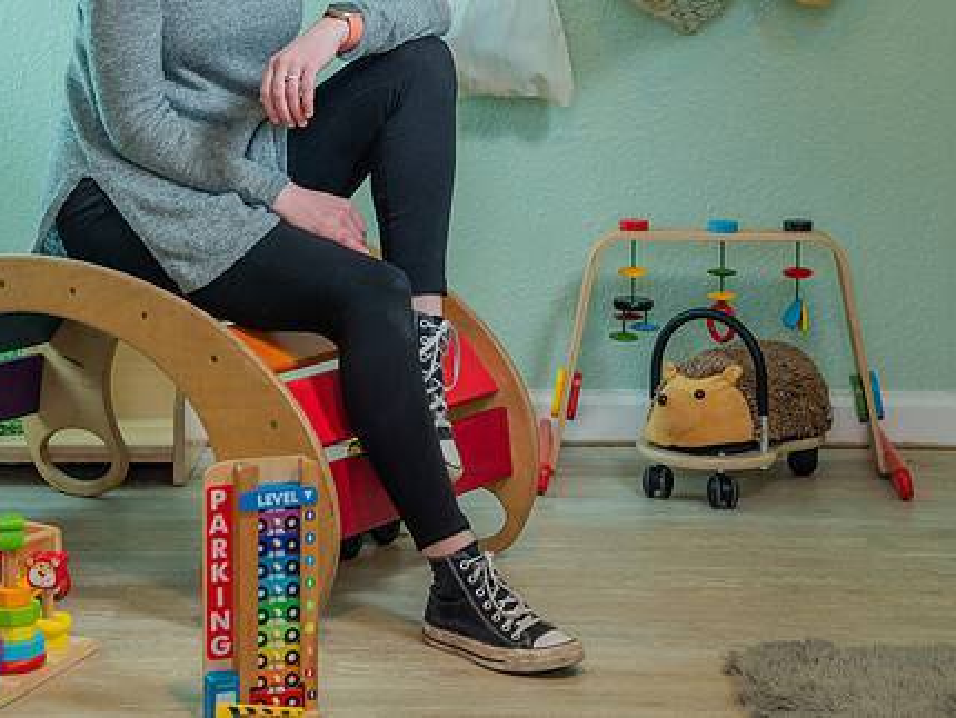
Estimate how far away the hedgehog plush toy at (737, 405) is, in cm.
279.0
